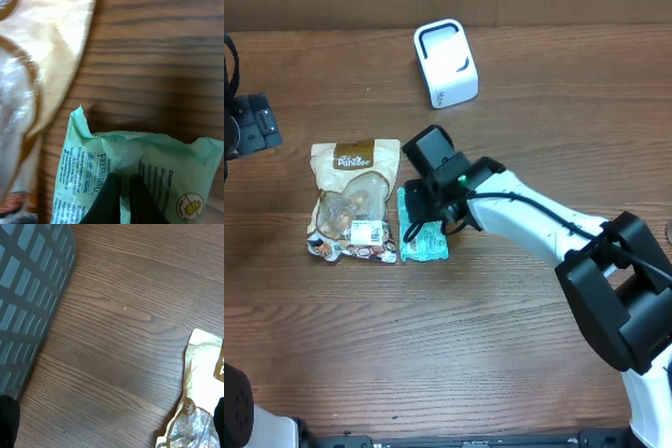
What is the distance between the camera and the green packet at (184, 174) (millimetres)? 84
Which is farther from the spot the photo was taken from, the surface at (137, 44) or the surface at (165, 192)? surface at (137, 44)
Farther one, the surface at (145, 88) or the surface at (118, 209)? surface at (145, 88)
